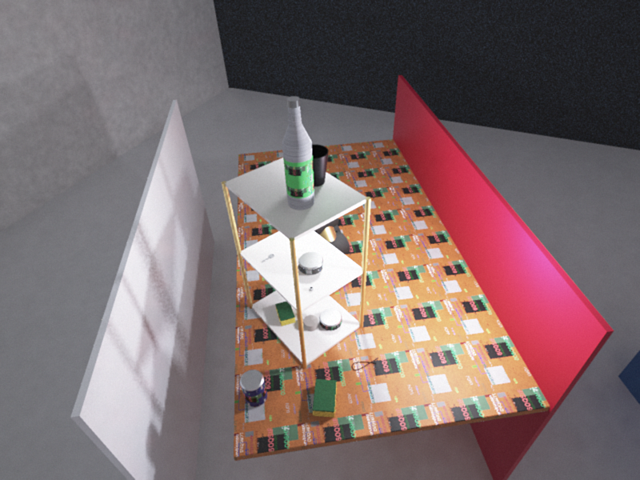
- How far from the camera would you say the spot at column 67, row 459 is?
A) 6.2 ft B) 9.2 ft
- A) 6.2 ft
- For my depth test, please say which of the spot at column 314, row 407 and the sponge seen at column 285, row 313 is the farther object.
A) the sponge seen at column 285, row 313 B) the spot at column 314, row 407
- A) the sponge seen at column 285, row 313
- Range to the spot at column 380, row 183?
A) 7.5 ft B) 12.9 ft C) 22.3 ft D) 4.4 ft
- A) 7.5 ft
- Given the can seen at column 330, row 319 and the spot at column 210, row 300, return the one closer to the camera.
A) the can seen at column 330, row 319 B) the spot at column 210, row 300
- A) the can seen at column 330, row 319
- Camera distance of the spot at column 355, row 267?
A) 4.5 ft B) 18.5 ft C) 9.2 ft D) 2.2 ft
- A) 4.5 ft
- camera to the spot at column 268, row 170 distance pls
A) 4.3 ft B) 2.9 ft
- A) 4.3 ft
